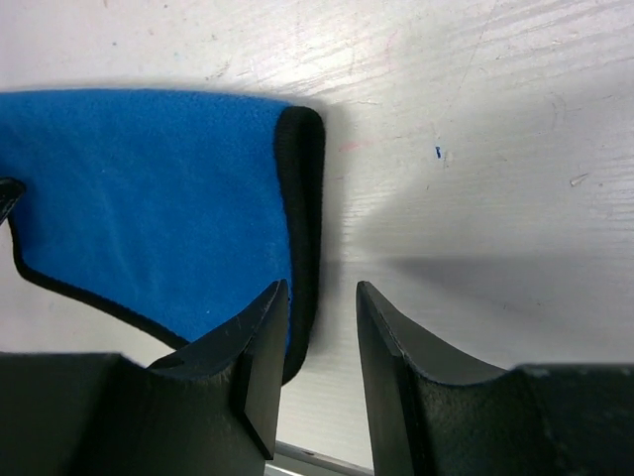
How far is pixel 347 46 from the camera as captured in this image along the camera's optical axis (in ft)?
0.456

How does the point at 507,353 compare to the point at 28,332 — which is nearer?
the point at 507,353

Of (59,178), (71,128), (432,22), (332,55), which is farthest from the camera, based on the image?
(59,178)

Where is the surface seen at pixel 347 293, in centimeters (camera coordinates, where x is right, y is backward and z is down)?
(1.0, -17.8, 2.2)

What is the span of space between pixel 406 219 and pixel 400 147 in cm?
2.7

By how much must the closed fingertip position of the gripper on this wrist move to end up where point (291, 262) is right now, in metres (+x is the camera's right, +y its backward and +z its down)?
(-0.013, -0.022, -0.010)

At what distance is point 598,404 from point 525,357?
5.06 inches

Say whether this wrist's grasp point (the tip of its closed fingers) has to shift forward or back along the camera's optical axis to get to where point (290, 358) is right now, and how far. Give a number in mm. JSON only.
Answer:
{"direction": "forward", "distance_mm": 41}

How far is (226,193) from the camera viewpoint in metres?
0.181

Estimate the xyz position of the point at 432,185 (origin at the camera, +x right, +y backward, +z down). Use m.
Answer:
(0.039, -0.141, -0.021)

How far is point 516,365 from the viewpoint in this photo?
0.146 metres

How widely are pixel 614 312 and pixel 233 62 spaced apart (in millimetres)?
172

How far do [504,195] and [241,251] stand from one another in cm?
12.0

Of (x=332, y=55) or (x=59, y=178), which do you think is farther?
(x=59, y=178)

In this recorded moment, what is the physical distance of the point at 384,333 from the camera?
0.092m

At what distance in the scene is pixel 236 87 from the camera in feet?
0.560

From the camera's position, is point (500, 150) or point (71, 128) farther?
point (71, 128)

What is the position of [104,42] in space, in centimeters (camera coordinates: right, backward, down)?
(-11.7, -20.5, -10.7)

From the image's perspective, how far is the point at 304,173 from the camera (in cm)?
15.4

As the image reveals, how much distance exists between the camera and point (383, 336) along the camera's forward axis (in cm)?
9.1

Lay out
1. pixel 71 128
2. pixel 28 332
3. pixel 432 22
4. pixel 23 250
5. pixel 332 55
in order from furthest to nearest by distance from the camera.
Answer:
pixel 28 332 → pixel 23 250 → pixel 71 128 → pixel 332 55 → pixel 432 22

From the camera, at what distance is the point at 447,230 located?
0.471 ft

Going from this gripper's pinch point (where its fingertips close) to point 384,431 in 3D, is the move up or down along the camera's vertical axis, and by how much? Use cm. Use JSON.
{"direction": "down", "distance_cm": 2.2}

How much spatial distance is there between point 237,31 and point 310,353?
155 mm

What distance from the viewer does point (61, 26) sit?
8.60 inches

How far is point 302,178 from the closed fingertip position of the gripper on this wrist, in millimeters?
45

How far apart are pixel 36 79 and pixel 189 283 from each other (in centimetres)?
17.3
